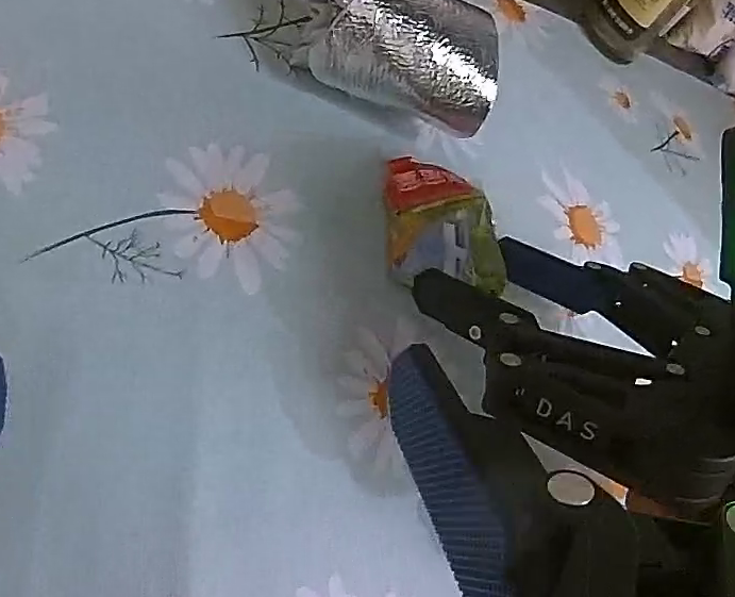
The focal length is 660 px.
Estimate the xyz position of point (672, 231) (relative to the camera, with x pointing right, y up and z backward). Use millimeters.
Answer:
(205, 35, -403)

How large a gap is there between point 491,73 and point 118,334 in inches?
7.56

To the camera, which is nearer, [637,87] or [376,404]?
[376,404]

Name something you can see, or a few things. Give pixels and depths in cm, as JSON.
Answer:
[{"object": "wrapper", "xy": [439, 224], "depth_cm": 27.1}, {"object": "tabletop", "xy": [94, 436], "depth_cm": 20.0}, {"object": "foil cup", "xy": [402, 59], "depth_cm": 26.6}]

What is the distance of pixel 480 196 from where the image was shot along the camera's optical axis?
0.934 ft

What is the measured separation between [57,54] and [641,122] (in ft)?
1.256

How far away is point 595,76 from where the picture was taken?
42.1cm

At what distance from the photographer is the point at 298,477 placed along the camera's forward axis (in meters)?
0.230

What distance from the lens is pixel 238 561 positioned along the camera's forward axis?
0.689 ft

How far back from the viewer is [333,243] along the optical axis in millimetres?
270

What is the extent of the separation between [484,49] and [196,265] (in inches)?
6.24

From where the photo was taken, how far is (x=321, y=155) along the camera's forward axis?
28.3 centimetres

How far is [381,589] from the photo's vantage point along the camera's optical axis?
23.2 centimetres

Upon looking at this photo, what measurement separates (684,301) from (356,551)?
15.9 cm

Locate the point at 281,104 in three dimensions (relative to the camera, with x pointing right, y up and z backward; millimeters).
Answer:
(-37, 86, -281)

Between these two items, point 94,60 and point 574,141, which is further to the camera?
point 574,141

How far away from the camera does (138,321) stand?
8.63 inches

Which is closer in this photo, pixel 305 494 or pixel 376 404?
pixel 305 494
